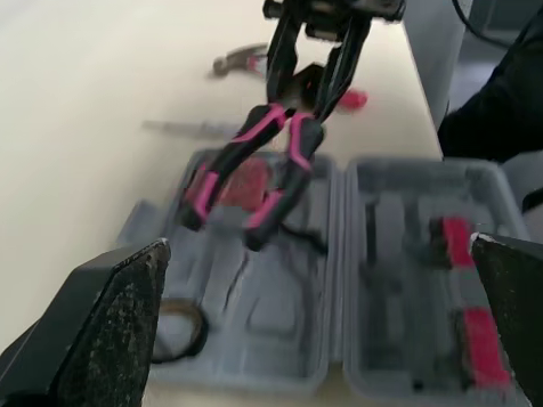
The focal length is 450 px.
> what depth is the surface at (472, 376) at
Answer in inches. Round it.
9 inches
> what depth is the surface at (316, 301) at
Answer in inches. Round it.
10 inches
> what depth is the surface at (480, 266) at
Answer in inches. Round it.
4 inches
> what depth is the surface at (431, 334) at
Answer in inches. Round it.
10 inches
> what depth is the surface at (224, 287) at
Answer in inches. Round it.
11 inches
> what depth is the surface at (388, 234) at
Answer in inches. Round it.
12 inches
